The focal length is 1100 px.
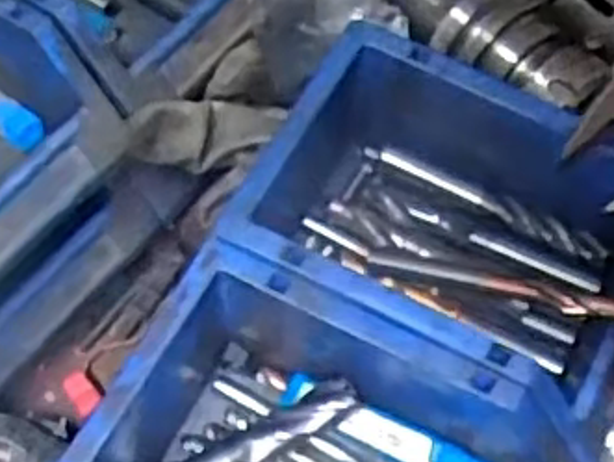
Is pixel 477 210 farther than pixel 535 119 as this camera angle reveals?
Yes

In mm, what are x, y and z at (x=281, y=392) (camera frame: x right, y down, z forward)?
(-10, 62, 424)

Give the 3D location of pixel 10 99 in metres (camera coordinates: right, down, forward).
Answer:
(-0.127, -0.056, 0.467)

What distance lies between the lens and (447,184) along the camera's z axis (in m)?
0.443

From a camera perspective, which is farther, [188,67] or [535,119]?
[188,67]

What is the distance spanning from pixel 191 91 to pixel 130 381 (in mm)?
147

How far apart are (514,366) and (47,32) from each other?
0.693 ft

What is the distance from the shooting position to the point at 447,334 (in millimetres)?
362

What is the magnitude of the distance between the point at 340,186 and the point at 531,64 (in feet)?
0.325

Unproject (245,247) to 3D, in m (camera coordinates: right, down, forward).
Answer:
(-0.021, 0.006, 0.377)

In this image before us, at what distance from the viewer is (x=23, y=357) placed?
46.1 centimetres

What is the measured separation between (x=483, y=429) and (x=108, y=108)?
188 millimetres

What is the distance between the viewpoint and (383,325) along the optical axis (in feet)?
1.201

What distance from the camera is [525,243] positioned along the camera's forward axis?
0.434 meters

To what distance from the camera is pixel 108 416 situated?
1.151 feet

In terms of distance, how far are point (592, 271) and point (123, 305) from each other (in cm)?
20.9

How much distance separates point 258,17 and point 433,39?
0.077 meters

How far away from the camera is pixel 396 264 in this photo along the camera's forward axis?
423mm

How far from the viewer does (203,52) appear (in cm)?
45.6

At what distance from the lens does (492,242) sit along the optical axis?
1.419ft
